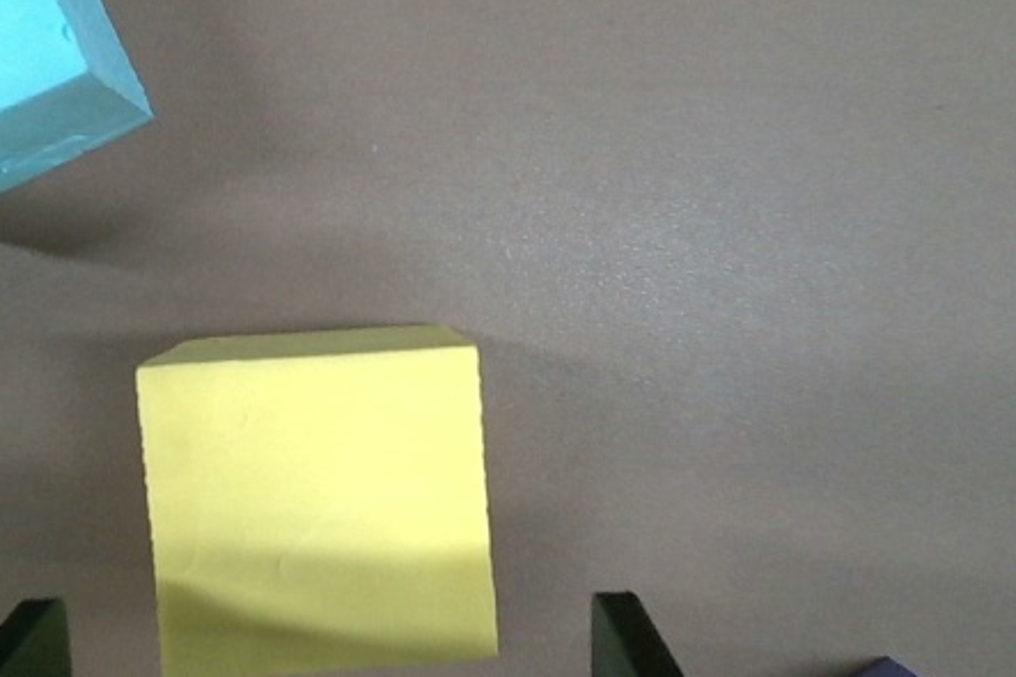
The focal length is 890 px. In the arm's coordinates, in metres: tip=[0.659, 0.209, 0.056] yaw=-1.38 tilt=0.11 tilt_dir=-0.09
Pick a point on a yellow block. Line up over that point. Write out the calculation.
Yellow block: at (317, 485)
Spot straight below the gripper: (332, 604)
Error right in the image ~ -0.002 m
Error up in the image ~ 0.023 m
Image right, in the arm's axes = (cos(yaw), sin(yaw)) = (cos(-1.38), sin(-1.38)) = (0.190, -0.982)
Image up, in the arm's axes = (-sin(yaw), cos(yaw)) = (0.982, 0.190)
Move = error right * image right + error up * image up = -0.002 * (0.190, -0.982) + 0.023 * (0.982, 0.190) = (0.022, 0.006) m
Target = tip + move = (0.659, 0.209) + (0.022, 0.006) = (0.681, 0.215) m
Length of the move = sqrt(0.022**2 + 0.006**2) = 0.023 m
Lined up before the move (within 0.02 m)? 0.023 >= 0.02, so no
